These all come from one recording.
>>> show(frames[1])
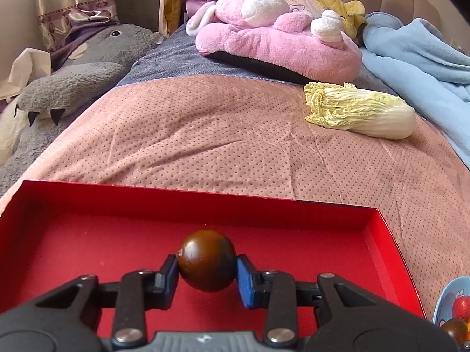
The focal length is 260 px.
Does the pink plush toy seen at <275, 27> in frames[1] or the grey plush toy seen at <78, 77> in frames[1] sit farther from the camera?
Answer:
The grey plush toy.
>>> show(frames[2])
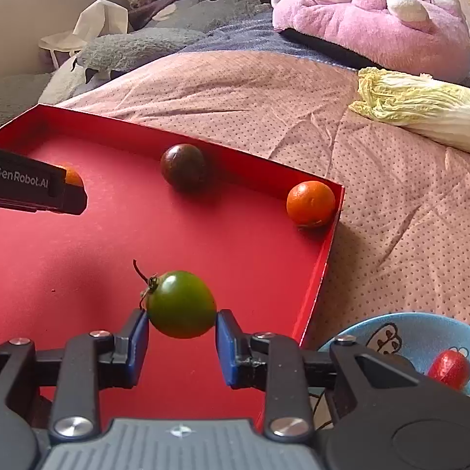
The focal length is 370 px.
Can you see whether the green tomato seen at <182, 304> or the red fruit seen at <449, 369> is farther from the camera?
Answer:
The red fruit.
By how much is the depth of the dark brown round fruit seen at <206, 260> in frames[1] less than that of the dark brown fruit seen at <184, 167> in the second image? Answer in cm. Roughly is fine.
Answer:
16cm.
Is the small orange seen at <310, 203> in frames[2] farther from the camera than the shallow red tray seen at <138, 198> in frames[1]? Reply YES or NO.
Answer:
YES.
